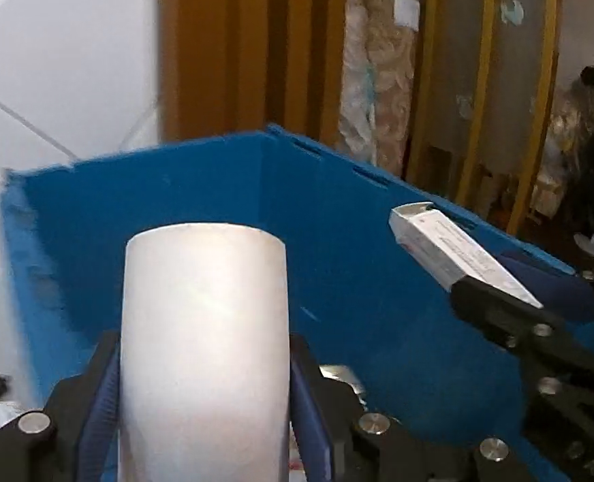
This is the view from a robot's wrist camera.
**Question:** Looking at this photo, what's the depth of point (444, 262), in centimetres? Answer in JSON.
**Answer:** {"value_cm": 16}

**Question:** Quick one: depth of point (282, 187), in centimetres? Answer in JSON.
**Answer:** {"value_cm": 62}

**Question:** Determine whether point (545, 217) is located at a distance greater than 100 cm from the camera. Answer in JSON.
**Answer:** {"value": true}

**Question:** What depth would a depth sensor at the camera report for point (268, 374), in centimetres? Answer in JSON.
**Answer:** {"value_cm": 10}

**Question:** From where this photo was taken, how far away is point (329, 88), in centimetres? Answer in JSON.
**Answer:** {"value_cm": 103}

